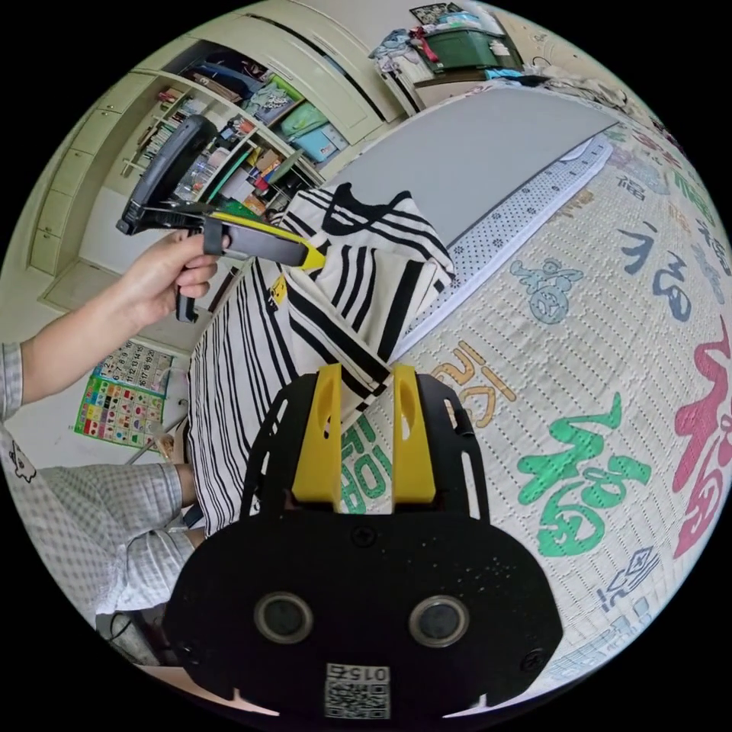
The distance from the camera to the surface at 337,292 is 24 cm.
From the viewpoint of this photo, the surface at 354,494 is 18 cm away.
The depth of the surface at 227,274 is 210 cm.
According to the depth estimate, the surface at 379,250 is 22 cm from the camera.
